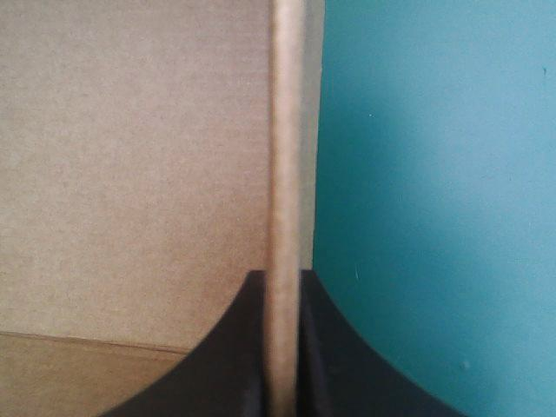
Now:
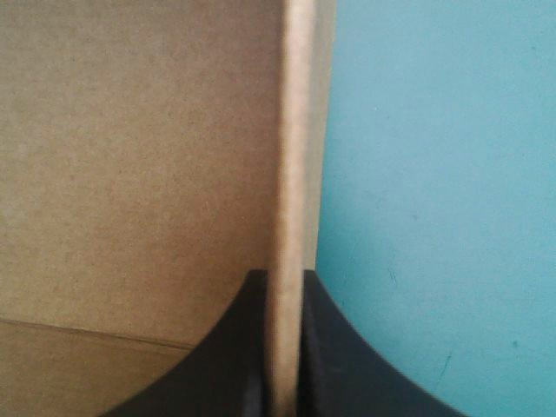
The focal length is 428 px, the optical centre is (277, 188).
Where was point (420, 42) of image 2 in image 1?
[412, 56]
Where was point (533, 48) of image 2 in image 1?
[529, 70]
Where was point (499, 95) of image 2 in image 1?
[483, 115]
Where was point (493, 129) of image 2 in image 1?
[470, 147]
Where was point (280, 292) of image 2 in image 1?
moved
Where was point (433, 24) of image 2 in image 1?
[428, 40]
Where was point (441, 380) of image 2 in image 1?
hidden
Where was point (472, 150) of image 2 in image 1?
[445, 166]
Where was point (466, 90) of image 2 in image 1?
[450, 107]
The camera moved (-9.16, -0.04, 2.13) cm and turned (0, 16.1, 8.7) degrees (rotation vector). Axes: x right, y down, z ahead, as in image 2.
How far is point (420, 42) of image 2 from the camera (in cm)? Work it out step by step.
In image 1: (412, 56)
Lens distortion: small
With the camera's turn undone = (412, 56) rotated by (0, -16.1, -8.7) degrees = (268, 52)
Shift in x = 268 - 420 = -152 px
Pixels from centre = 268 - 277 = -9 px
Depth = (focal length × move right - pixels from centre × move ahead) / shift = (428 × (-9.16) - (-9) × 2.13) / (-152) = (-3920.48 - (-19.17)) / (-152) = -3901.31 / (-152) = 25.7 cm
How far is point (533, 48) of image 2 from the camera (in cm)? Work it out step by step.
In image 1: (529, 70)
Lens distortion: small
With the camera's turn undone = (529, 70) rotated by (0, -16.1, -8.7) degrees = (370, 58)
Shift in x = 370 - 533 = -163 px
Pixels from centre = 370 - 277 = 93 px
Depth = (focal length × move right - pixels from centre × move ahead) / shift = (428 × (-9.16) - 93 × 2.13) / (-163) = (-3920.48 - 198.09) / (-163) = -4118.57 / (-163) = 25.3 cm
